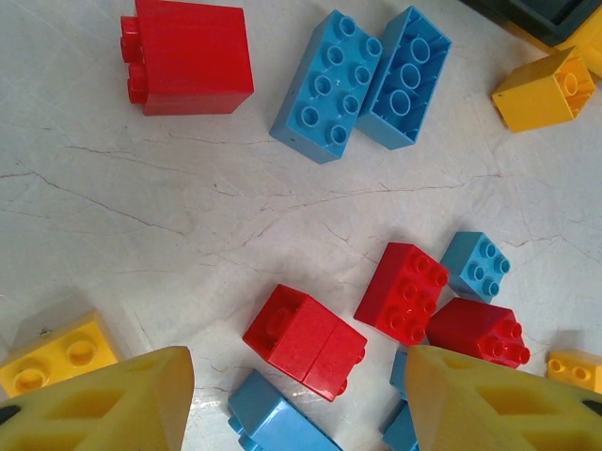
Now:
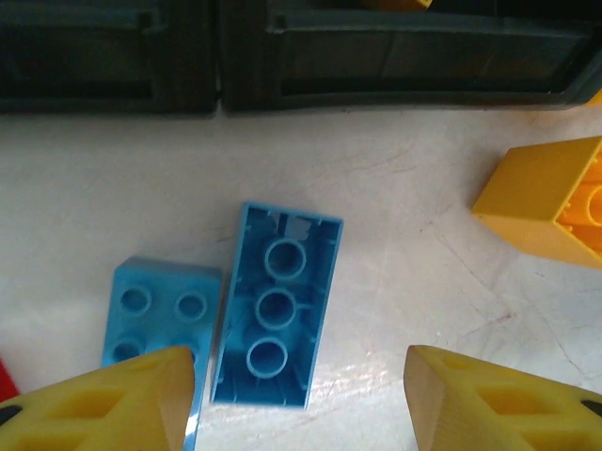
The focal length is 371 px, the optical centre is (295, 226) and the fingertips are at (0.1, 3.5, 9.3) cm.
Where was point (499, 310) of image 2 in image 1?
[495, 169]
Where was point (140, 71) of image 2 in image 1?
out of view
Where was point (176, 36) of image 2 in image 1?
out of view
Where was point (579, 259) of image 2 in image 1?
[557, 117]
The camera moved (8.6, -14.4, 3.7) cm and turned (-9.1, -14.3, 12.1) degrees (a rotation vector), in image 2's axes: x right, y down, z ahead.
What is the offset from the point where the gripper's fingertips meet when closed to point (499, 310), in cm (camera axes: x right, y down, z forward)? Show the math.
Same point in image 1: (495, 169)
Lens distortion: small
Without the rotation = (495, 169) rotated by (9.1, 14.3, -12.1) degrees = (623, 25)
Parallax in y = 25 - 310 = -285 px
Pixels from centre = 25 - 226 = -201 px
Depth = (focal length * move down - pixels from centre * move ahead) / parallax = (371 * (-14.4) - (-201) * 3.7) / (-285) = (-5342.4 - (-743.7)) / (-285) = -4598.7 / (-285) = 16.1 cm
Right of the camera ≈ 9.0 cm
Down from the camera ≈ 3.7 cm
From the fingertips = (right, down, depth) - fingertips = (9.0, 3.7, 16.1) - (0.1, 3.5, 9.3) = (8.9, 0.2, 6.8) cm
Between the fingers? no
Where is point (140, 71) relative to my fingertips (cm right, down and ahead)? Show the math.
Same point in image 1: out of view, so can't triangulate
Depth by eye ≈ 8.7 cm
Right of the camera = (x - centre x) * depth / focal length = (140 - 295) * 8.7 / 371 = -3.6 cm
Down from the camera = (y - centre y) * depth / focal length = (71 - 226) * 8.7 / 371 = -3.6 cm
From the fingertips = (right, down, depth) - fingertips = (-3.6, -3.6, 8.7) - (0.1, 3.5, 9.3) = (-3.7, -7.1, -0.6) cm
Between the fingers? no
